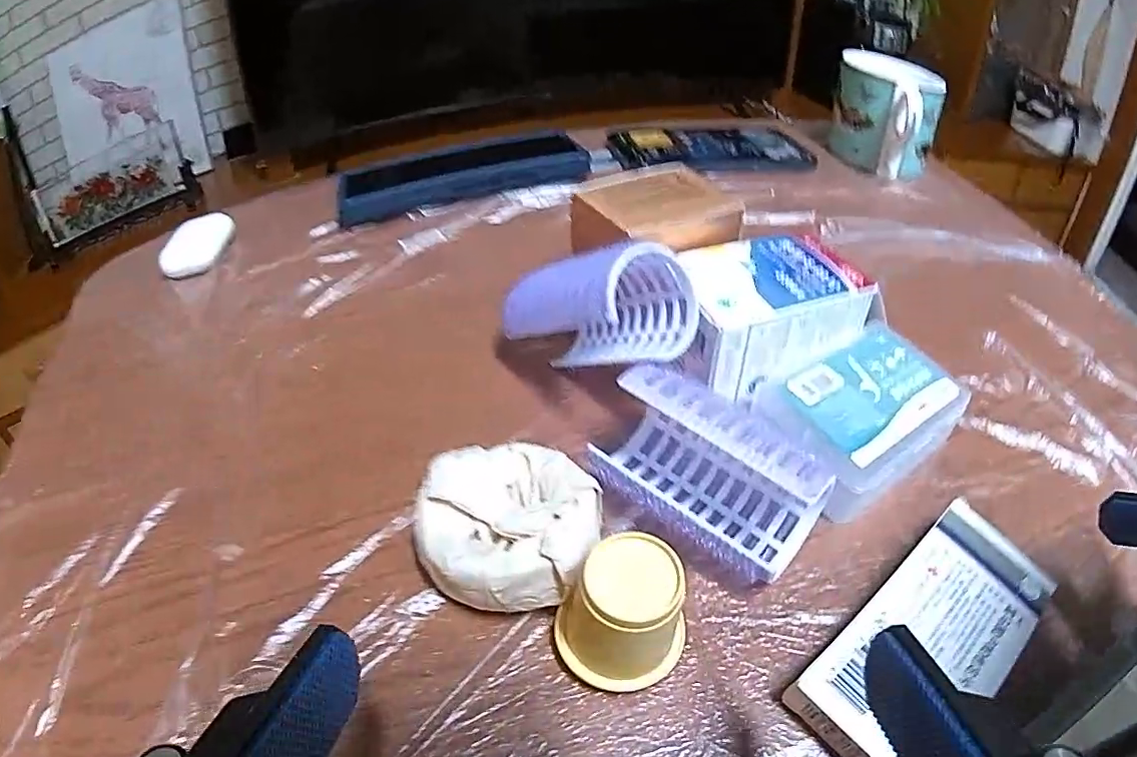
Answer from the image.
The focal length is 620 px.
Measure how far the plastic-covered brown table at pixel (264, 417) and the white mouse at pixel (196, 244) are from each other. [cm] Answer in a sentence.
distance from the plastic-covered brown table at pixel (264, 417) to the white mouse at pixel (196, 244) is roughly 17.8 centimeters
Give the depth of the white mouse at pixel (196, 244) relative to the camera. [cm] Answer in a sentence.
The camera sees the white mouse at pixel (196, 244) at a depth of 30.1 centimeters.
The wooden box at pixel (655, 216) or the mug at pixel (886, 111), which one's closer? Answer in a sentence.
Of the mug at pixel (886, 111) and the wooden box at pixel (655, 216), the shallower in depth is the wooden box.
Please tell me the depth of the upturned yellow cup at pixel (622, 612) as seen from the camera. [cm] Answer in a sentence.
The camera sees the upturned yellow cup at pixel (622, 612) at a depth of 13.9 centimeters.
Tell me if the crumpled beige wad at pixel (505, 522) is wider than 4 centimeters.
yes
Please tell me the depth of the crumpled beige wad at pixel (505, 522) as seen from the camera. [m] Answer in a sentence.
Relative to the camera, the crumpled beige wad at pixel (505, 522) sits at a depth of 0.171 meters.
